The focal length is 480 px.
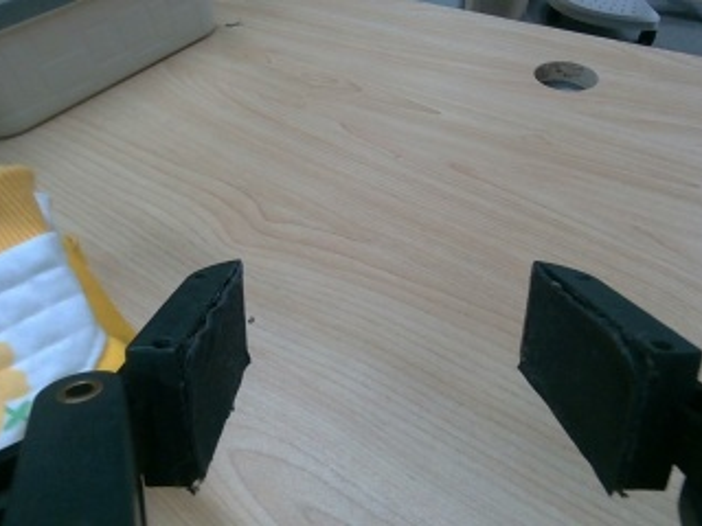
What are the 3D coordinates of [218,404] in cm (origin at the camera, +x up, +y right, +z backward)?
(-2.5, -2.3, -8.3)

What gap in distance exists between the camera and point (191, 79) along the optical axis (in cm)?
41.4

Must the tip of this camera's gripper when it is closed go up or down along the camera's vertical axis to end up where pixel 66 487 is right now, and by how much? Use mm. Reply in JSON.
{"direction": "down", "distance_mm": 18}

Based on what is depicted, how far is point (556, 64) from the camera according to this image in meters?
0.40

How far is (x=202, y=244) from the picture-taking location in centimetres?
27.9

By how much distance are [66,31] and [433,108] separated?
287 millimetres

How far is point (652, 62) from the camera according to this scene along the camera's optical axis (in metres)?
0.40

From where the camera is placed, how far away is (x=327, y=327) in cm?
23.6

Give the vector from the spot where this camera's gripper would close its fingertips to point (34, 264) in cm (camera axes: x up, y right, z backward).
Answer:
(0.6, -10.4, -3.0)

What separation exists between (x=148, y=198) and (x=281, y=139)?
0.10m

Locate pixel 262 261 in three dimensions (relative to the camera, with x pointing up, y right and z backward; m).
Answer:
(0.001, -0.050, -0.268)

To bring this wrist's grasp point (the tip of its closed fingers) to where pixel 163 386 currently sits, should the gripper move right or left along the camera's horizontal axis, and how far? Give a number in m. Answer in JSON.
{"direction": "left", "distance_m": 0.034}

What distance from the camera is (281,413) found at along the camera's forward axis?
0.21 metres

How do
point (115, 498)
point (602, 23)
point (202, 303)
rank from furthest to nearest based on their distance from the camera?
point (602, 23), point (202, 303), point (115, 498)

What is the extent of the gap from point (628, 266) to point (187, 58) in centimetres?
40.6

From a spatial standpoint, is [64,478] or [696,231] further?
[696,231]

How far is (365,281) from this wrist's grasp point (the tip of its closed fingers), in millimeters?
142

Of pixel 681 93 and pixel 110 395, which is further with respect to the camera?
pixel 681 93

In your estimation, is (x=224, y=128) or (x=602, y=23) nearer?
(x=224, y=128)

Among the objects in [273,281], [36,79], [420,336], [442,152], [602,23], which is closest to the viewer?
[420,336]

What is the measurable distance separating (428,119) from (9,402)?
0.31 meters

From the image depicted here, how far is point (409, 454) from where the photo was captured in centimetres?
19.2

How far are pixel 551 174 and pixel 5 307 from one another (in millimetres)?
294

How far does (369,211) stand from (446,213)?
0.151 ft

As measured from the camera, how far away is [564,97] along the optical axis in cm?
36.7

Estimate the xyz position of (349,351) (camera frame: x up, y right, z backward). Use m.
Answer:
(-0.042, -0.001, -0.226)

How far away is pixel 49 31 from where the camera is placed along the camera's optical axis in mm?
350
